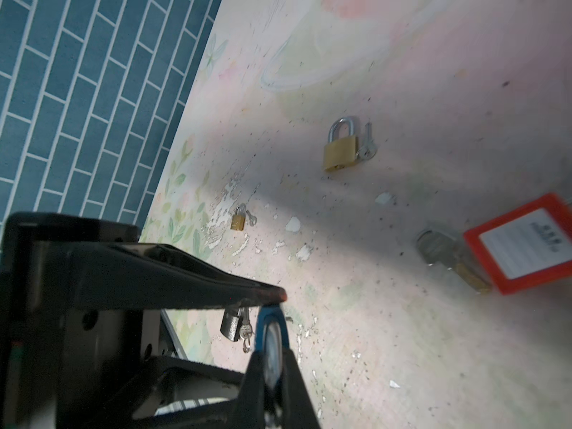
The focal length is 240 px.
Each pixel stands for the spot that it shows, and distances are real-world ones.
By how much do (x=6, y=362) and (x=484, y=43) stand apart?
1.053 ft

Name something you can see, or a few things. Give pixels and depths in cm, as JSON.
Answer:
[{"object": "red padlock", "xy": [532, 243], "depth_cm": 14.2}, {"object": "lock", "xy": [271, 331], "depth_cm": 8.7}, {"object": "brass padlock", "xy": [339, 150], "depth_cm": 25.2}]

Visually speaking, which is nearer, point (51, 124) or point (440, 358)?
point (440, 358)

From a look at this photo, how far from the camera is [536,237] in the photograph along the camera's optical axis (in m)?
0.14

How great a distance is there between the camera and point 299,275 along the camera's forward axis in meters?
0.26

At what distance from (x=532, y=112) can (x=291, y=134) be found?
215mm

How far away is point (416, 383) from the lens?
17.2 centimetres

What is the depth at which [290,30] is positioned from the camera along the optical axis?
37.5 cm

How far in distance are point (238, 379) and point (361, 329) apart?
0.13 metres

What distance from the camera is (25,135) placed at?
474mm

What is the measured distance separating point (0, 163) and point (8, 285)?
0.64 meters

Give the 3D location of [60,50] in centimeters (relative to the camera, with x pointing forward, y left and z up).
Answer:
(47.8, 46.4, 31.4)

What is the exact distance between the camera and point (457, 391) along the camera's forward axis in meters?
0.16

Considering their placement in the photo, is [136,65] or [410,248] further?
[136,65]

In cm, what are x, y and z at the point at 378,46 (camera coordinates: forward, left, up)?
(26.4, -9.4, 16.2)

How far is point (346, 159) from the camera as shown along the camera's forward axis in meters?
0.24

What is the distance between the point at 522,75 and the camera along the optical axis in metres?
0.18

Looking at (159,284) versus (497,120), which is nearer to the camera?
(159,284)
